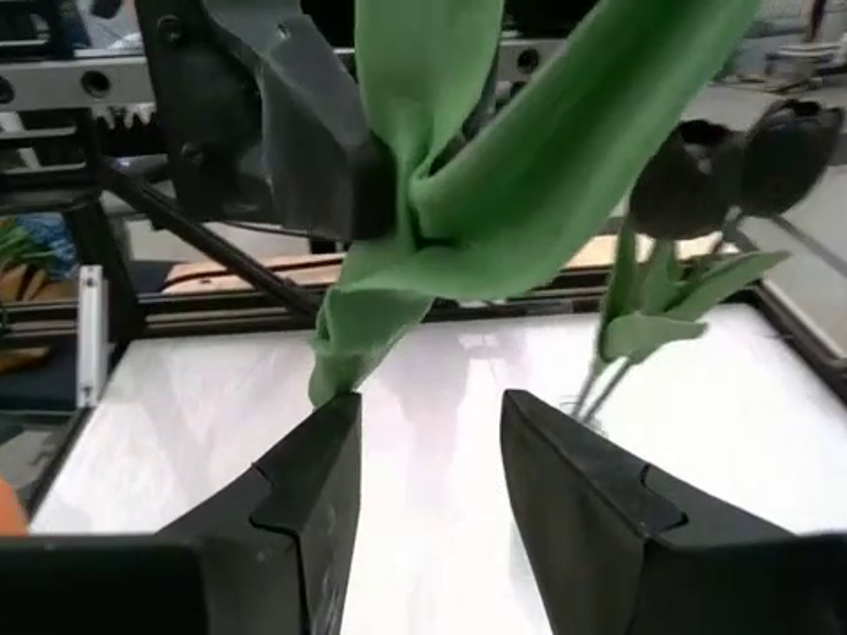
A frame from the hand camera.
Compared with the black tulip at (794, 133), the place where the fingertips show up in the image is lower.
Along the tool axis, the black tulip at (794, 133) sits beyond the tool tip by 122 mm.
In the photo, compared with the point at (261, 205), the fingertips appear lower.
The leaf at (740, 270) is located 231 mm from the end effector's fingertips.
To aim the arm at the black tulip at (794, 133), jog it 142 mm right and 47 mm up.
